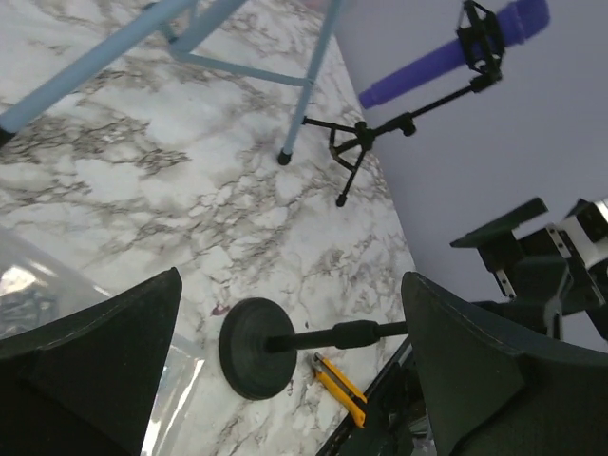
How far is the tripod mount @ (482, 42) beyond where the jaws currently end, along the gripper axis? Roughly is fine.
37 cm

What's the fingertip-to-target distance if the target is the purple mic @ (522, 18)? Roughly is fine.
44 cm

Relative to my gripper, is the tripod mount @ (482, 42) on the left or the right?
right

